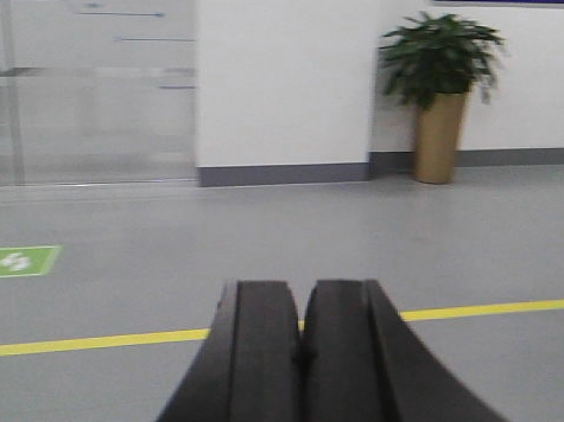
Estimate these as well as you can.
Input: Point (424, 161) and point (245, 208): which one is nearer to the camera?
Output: point (245, 208)
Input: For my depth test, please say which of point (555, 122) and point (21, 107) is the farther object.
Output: point (555, 122)
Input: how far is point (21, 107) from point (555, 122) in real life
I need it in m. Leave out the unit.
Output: 3.07
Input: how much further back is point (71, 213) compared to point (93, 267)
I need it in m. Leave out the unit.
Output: 0.50
